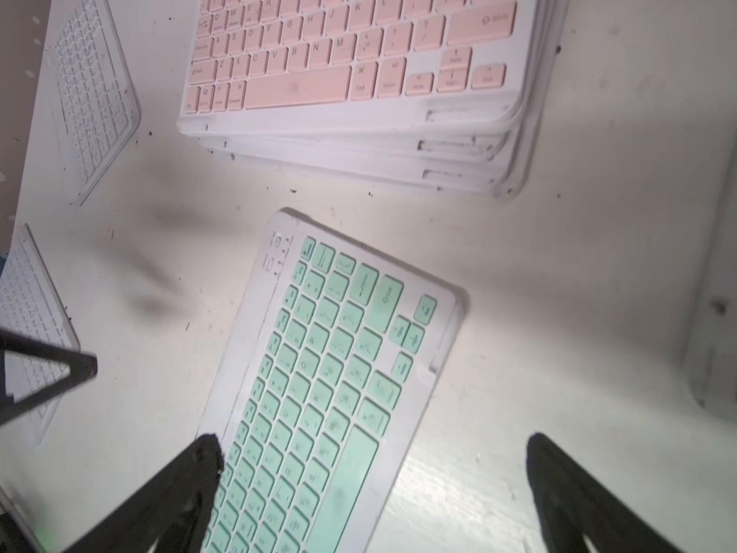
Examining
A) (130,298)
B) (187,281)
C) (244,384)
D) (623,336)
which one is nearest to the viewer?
(623,336)

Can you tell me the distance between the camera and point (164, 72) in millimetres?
312

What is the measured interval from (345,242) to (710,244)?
0.173m

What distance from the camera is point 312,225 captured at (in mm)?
215

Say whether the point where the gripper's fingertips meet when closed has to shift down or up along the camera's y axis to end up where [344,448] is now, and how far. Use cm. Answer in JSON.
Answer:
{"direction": "down", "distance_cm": 4.9}

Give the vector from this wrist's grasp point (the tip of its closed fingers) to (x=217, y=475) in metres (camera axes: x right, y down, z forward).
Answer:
(-0.048, 0.007, 0.001)

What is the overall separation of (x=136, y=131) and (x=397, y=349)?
0.350 m

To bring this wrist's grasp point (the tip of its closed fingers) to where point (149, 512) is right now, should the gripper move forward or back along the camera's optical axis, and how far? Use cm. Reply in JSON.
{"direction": "back", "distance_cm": 2.7}

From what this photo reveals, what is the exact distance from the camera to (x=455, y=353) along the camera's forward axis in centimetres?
16.7

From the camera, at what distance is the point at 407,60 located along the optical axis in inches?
6.14

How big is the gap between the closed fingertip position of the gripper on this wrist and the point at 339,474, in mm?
118

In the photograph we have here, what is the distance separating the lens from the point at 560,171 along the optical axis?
150mm

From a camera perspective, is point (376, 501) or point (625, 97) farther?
point (376, 501)

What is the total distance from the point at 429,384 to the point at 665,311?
110 millimetres

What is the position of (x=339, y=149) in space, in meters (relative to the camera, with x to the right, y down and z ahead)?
(-0.018, -0.074, 0.193)

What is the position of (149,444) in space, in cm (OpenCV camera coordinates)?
(-19.5, 13.9, 28.0)

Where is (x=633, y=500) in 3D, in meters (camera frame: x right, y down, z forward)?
(0.112, 0.088, 0.131)

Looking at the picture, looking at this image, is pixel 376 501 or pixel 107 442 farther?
pixel 107 442

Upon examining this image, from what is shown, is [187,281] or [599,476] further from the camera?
[187,281]

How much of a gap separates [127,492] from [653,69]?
1.527 feet

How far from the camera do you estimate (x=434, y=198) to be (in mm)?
178

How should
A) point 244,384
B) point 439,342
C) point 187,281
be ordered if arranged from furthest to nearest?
point 187,281
point 244,384
point 439,342

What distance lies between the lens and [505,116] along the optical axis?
135 mm

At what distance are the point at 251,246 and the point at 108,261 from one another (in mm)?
207

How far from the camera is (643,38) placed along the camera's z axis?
0.138m

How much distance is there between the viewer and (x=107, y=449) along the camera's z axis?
30.9 cm

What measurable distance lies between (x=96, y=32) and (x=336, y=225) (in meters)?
0.430
